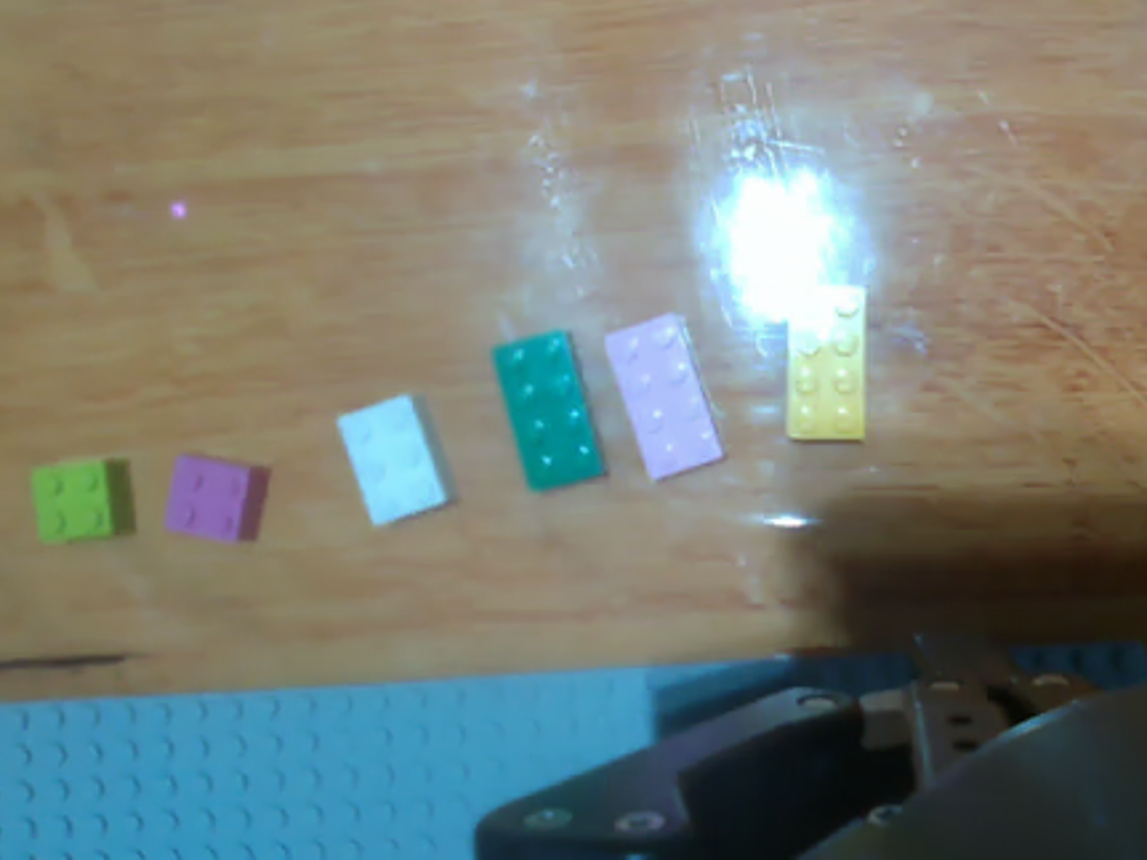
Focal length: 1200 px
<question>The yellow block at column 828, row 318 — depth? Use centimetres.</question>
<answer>It's about 25.1 centimetres away.</answer>
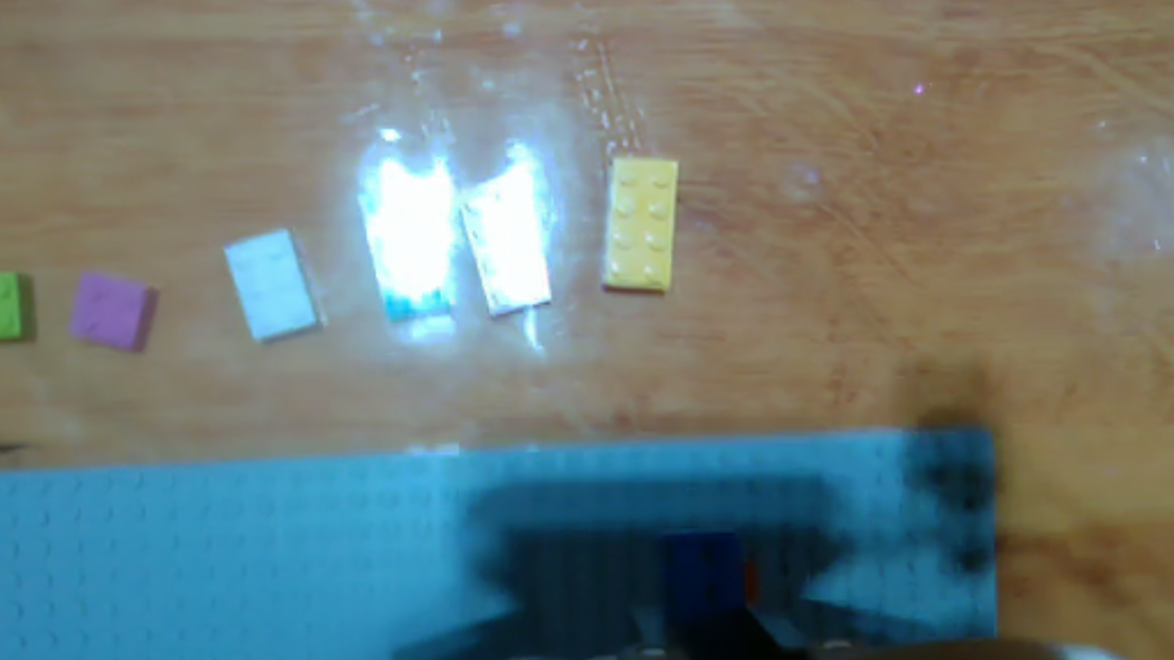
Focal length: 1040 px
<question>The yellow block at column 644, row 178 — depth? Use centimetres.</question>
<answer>It's about 26.1 centimetres away.</answer>
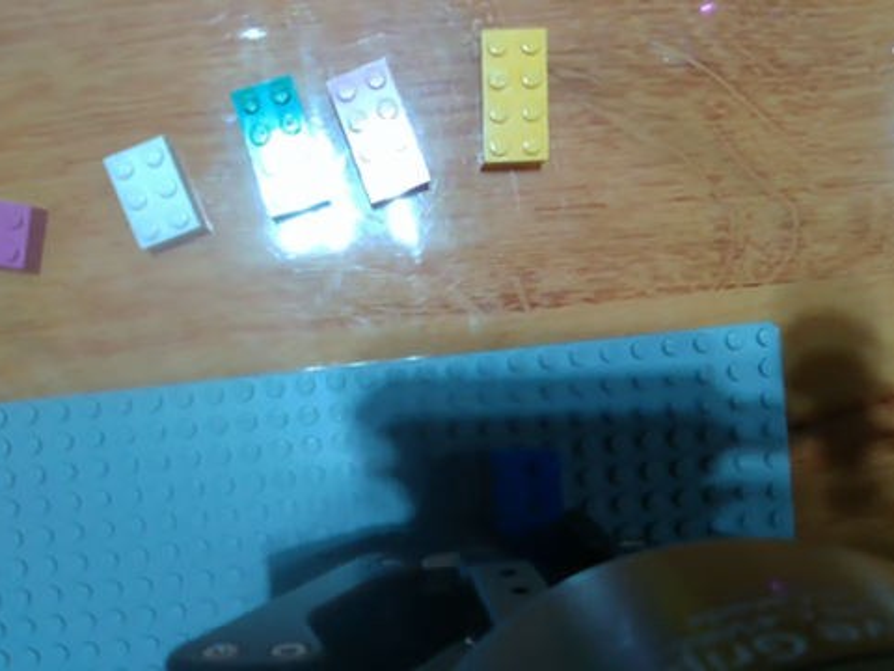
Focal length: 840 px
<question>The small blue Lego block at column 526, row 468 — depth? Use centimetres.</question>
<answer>It's about 21.3 centimetres away.</answer>
